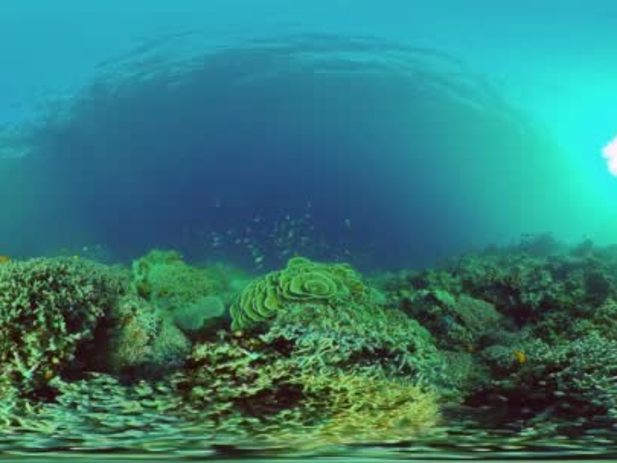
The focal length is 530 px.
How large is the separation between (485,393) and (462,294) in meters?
4.68

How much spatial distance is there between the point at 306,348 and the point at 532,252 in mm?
21160

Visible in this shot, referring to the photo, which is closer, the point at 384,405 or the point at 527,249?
the point at 384,405

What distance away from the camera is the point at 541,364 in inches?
221

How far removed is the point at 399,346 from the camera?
18.8 feet

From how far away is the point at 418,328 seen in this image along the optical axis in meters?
6.91

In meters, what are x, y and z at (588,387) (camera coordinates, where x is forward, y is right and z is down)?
(5.09, 2.54, 1.42)

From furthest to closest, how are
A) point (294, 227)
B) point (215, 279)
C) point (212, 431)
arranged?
1. point (294, 227)
2. point (215, 279)
3. point (212, 431)

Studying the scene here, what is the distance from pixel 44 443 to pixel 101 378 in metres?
0.94

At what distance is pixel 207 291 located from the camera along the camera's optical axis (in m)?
7.71

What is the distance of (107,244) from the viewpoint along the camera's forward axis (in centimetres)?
3734

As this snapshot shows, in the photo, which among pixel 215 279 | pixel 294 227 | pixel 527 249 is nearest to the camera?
pixel 215 279

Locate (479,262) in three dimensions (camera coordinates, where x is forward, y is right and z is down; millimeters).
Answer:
(15380, 4738, 876)

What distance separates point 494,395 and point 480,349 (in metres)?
2.48

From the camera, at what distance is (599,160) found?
4422 cm

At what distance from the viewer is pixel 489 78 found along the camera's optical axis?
3445cm

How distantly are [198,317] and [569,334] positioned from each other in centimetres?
568

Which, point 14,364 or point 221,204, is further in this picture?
point 221,204

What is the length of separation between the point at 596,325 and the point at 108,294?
7200mm

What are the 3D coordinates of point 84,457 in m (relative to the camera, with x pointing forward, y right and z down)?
(4.14, -1.79, 1.81)

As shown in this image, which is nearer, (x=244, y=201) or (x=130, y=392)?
(x=130, y=392)

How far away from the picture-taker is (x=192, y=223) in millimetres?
36461

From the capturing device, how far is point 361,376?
17.4ft
